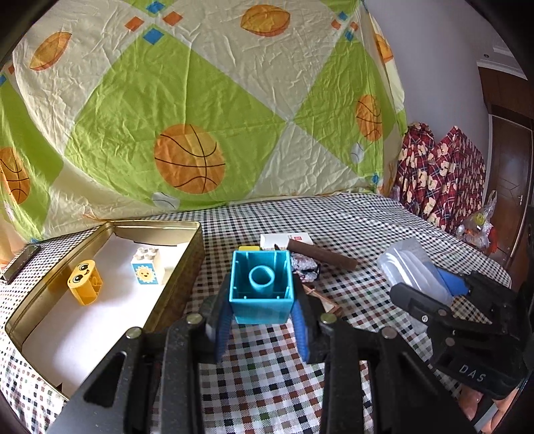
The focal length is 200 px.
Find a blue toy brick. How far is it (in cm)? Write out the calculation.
Location: (256, 303)
Opposite edges: (230, 287), (293, 287)
Size in pixels = 293 − 230 = 63 px
Real size ≈ 3.2 cm
Depth = focal length × real size ÷ size in pixels = 200 × 3.2 ÷ 63 = 10.2 cm
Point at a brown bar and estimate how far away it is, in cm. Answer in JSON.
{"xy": [323, 255], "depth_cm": 25.9}
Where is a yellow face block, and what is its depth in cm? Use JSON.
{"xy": [87, 271], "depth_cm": 19.0}
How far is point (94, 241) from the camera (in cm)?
26.2
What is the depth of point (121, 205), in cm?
40.1
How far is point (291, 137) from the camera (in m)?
0.47
